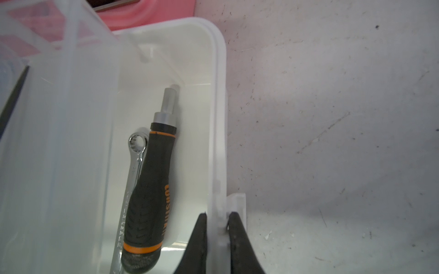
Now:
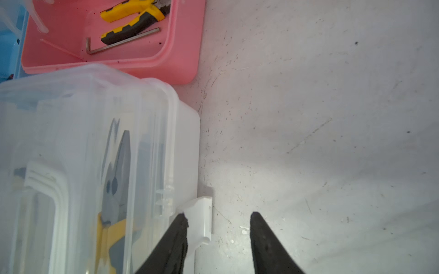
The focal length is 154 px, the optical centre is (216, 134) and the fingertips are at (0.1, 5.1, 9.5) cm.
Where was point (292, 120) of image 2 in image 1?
[303, 113]
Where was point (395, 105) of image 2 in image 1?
[421, 98]
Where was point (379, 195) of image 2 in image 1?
[406, 204]
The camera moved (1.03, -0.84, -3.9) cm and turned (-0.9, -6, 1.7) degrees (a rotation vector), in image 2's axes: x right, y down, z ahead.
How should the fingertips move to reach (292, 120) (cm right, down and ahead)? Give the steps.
In image 1: (303, 113)
Lens distortion: small
With the camera's turn undone = (303, 113) rotated by (0.9, 6, -1.7) degrees = (325, 106)
Disparity in x = 325 - 292 = 33 px
Pixels from centre = 325 - 216 = 109 px
Depth = (focal length * move right - pixels from centre * move ahead) / disparity = (154 * 1.03 - 109 * (-3.9)) / 33 = (158.62 - (-425.1)) / 33 = 583.72 / 33 = 17.7 cm
Right of the camera = (x - centre x) * depth / focal length = (292 - 216) * 17.7 / 154 = 8.7 cm
Down from the camera = (y - centre y) * depth / focal length = (120 - 134) * 17.7 / 154 = -1.6 cm
Offset = (right, down, depth) - fingertips = (8.7, -1.6, 17.7) - (0.1, 5.1, 9.5) = (8.6, -6.7, 8.2) cm
Would closing now pinch that exact spot? no
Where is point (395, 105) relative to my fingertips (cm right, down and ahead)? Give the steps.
In image 1: (421, 98)
Lens distortion: small
With the camera's turn undone = (421, 98) rotated by (0.9, 6, -1.7) degrees = (473, 82)
Disparity in x = 473 - 395 = 78 px
Pixels from centre = 473 - 216 = 257 px
Depth = (focal length * move right - pixels from centre * move ahead) / disparity = (154 * 1.03 - 257 * (-3.9)) / 78 = (158.62 - (-1002.3)) / 78 = 1160.92 / 78 = 14.9 cm
Right of the camera: about 17.4 cm
Down from the camera: about -2.6 cm
Offset = (right, down, depth) - fingertips = (17.4, -2.6, 14.9) - (0.1, 5.1, 9.5) = (17.3, -7.7, 5.4) cm
Would closing now pinch that exact spot? no
